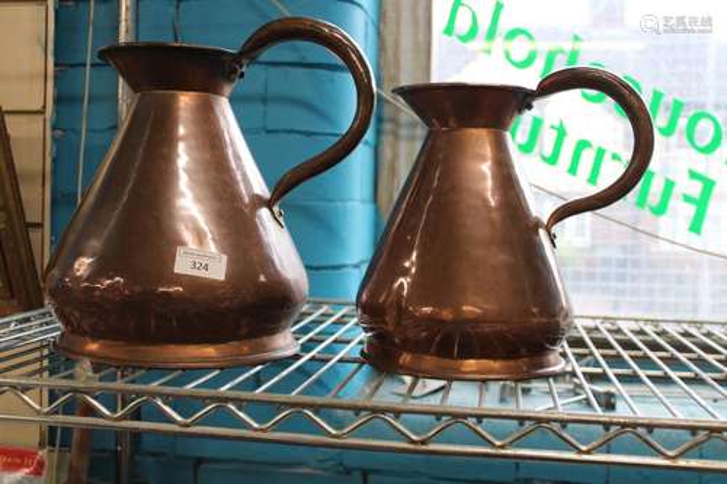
Question: The jug handle at (359, 80) less wide than 0.3 meters? Write 1 for yes and 0 for no.
Answer: 1

Question: Let me know the length of the jug base at (179, 351). In m, please.
Answer: 0.2

Question: how far the jug handle at (359, 80) from the white paper tag at (201, 263)
In m, please.
Answer: 0.2

Question: Check the length of the copper jug at (191, 215). In m, please.
Answer: 0.3

